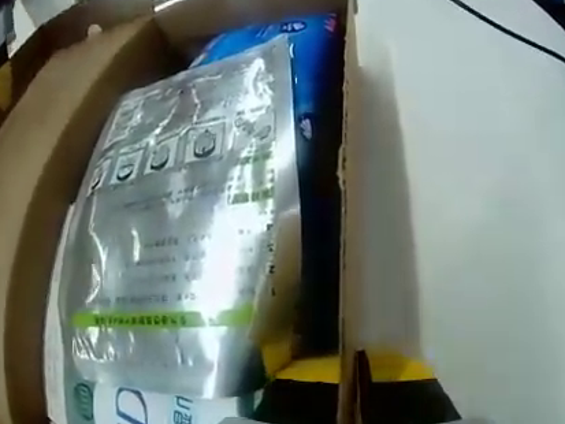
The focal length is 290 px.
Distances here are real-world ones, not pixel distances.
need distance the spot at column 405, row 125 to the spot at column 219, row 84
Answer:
11.7 cm.
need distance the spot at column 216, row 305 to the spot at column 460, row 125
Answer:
17.6 cm.
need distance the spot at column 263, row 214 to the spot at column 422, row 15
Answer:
29.3 cm.
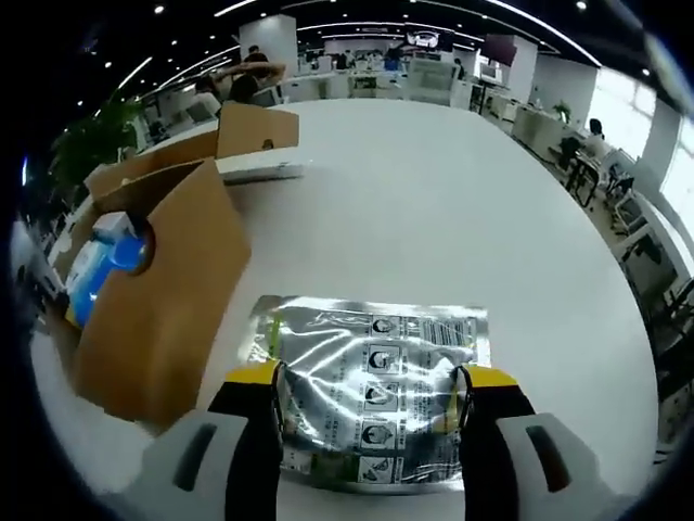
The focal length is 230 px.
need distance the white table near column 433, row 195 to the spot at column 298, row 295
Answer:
17.6 cm.
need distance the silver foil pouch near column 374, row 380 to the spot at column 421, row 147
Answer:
34.9 cm.
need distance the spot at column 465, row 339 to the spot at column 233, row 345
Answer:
15.1 cm.
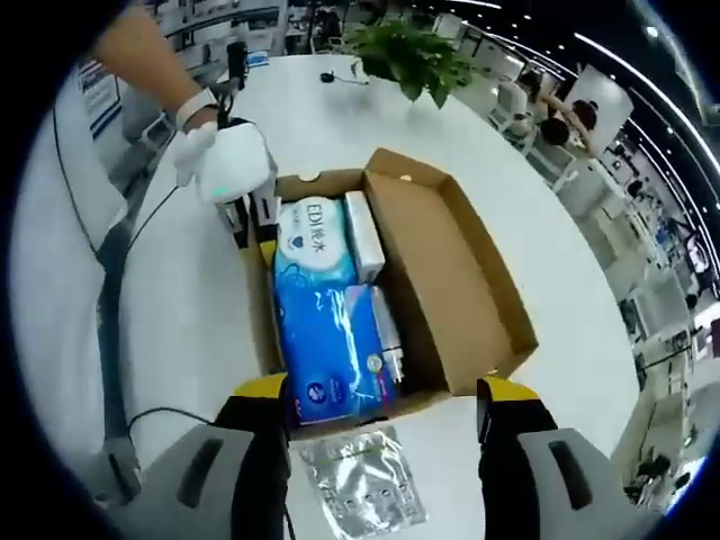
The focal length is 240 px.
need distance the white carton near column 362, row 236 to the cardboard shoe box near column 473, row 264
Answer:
16.4 cm.
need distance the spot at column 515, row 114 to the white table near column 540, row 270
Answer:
231.7 cm.
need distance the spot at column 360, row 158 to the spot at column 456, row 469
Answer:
57.2 cm.
